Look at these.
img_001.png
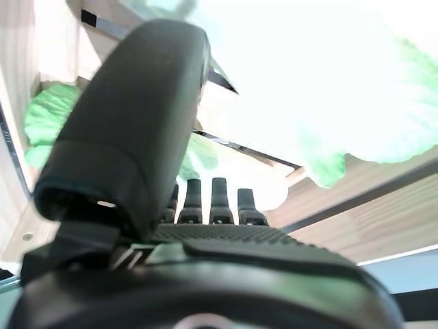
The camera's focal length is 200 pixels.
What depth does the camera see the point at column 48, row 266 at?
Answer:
0.049 meters
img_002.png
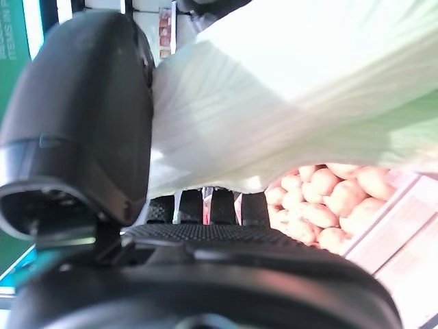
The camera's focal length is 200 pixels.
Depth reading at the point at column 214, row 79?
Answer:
0.086 meters
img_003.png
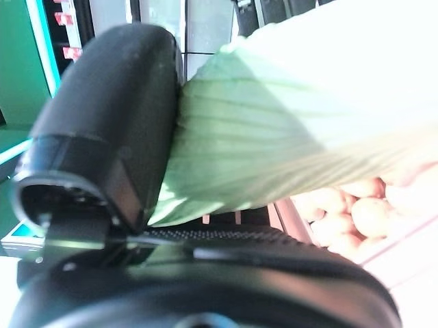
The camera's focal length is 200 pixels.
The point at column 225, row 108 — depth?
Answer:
0.086 meters
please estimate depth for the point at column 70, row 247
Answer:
0.052 meters
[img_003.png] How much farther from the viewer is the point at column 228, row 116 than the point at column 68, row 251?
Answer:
0.034 meters
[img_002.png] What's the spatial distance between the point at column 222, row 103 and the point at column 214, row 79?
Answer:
0.010 meters
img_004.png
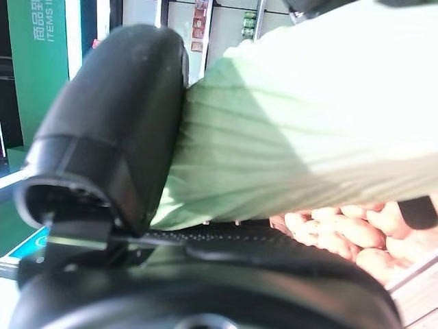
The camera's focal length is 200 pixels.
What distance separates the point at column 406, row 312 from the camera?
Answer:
0.302 meters
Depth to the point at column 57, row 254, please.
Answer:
0.051 meters
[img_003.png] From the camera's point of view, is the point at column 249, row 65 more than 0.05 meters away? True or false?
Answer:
true
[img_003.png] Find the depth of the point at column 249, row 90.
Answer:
0.086 meters
